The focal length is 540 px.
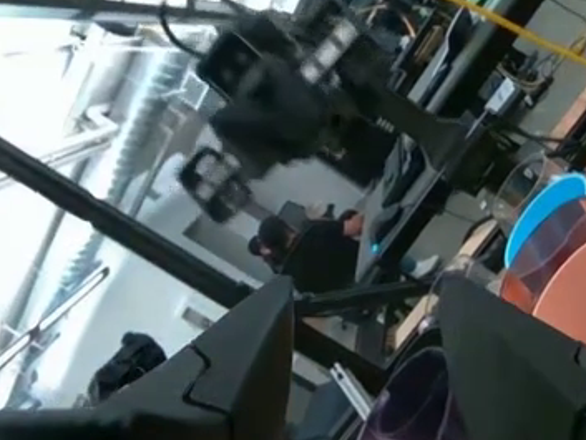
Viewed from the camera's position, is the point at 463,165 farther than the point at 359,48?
Yes

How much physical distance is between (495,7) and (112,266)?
4346 mm

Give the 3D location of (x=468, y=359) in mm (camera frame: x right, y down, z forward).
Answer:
(30, 24, 91)

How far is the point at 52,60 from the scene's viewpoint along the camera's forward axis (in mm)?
3544

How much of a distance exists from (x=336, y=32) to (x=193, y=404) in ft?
1.113

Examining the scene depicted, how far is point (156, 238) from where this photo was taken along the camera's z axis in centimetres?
80.9

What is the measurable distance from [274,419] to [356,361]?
0.767 m

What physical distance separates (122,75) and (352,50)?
4324 mm

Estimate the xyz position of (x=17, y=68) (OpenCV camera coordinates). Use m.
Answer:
(-1.679, -0.925, 3.323)

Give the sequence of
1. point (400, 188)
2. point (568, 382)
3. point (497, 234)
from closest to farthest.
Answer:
point (568, 382) → point (497, 234) → point (400, 188)

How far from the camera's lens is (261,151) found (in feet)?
1.191

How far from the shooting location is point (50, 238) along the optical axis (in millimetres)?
4370

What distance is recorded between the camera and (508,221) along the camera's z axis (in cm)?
72.0

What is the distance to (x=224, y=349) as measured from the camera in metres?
0.074

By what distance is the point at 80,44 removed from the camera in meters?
3.677

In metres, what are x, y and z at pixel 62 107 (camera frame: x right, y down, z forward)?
(-1.623, -0.799, 3.840)

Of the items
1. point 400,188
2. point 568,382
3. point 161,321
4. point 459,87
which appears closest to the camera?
point 568,382

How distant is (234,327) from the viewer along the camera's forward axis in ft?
0.266

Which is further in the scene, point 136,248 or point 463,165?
point 136,248

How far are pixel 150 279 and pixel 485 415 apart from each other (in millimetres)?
4997

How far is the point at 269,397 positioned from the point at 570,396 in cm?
4.1

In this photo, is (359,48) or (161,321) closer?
(359,48)

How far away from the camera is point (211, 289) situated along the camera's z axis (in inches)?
31.67
